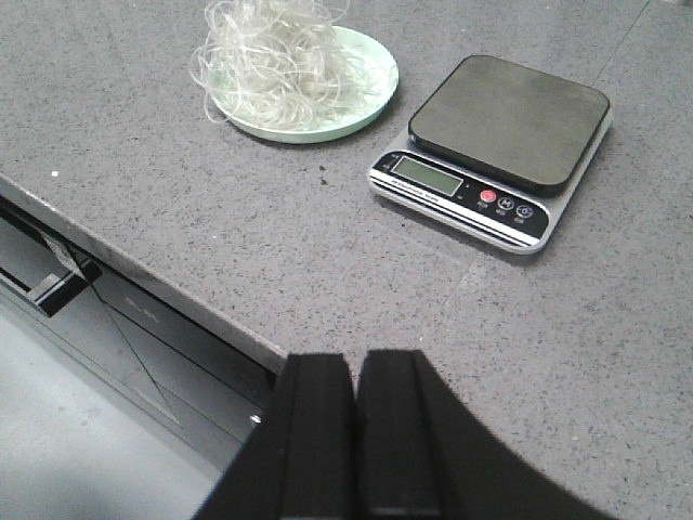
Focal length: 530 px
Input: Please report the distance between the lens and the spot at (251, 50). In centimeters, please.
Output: Roughly 46.1cm.
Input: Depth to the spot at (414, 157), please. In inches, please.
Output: 17.2in, roughly.
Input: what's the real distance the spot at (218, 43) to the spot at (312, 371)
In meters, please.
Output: Straight line: 0.454m.
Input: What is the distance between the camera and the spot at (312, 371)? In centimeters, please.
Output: The camera is 10.2cm from the spot at (312, 371).
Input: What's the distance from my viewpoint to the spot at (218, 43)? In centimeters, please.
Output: Around 49.0cm.
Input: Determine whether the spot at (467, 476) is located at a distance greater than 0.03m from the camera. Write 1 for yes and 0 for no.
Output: 1
